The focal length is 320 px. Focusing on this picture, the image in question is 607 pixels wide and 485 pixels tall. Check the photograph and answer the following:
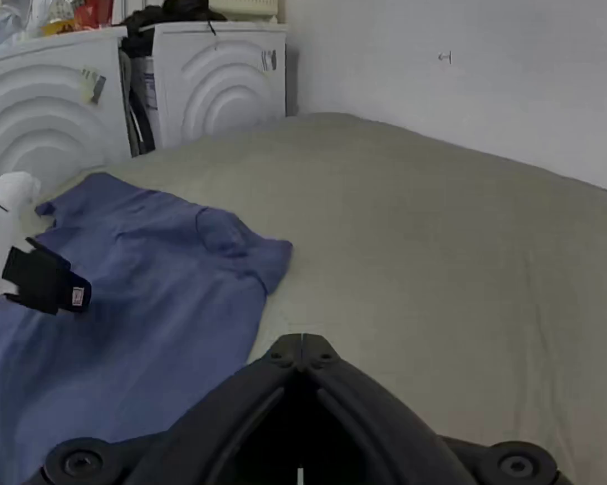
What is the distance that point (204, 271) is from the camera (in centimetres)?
34.9

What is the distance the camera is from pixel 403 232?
431mm

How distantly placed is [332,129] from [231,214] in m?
0.620

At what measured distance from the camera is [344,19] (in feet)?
3.174

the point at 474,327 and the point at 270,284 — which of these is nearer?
the point at 474,327

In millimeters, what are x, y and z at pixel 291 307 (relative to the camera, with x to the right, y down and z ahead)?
(-12, 66, 314)

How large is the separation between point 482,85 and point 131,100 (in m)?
1.083

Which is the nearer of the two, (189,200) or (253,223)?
(253,223)

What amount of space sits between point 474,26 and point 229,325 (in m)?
1.016

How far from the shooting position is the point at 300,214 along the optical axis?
47.0cm

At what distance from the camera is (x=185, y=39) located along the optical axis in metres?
0.743

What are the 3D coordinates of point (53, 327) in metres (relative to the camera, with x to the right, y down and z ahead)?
(-0.254, 0.097, 0.254)

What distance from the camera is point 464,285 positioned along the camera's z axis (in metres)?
0.334

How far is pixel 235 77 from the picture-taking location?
3.076ft

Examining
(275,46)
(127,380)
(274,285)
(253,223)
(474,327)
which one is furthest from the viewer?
(275,46)

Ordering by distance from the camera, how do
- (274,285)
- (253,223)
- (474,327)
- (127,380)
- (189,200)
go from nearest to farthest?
(127,380)
(474,327)
(274,285)
(253,223)
(189,200)

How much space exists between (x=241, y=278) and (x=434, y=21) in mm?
980

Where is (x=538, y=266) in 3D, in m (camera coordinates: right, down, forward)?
(0.315, 0.043, 0.353)

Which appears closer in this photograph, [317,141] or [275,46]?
[317,141]

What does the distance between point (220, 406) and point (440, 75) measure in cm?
107.4

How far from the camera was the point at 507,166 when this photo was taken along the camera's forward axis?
28.11 inches

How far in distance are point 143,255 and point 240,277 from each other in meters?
0.132

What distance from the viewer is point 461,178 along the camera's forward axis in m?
0.620
